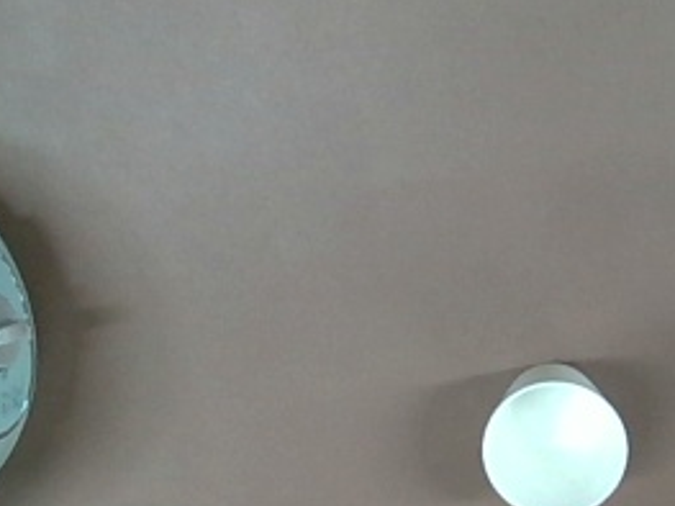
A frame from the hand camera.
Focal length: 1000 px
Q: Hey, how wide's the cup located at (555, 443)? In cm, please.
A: 8 centimeters
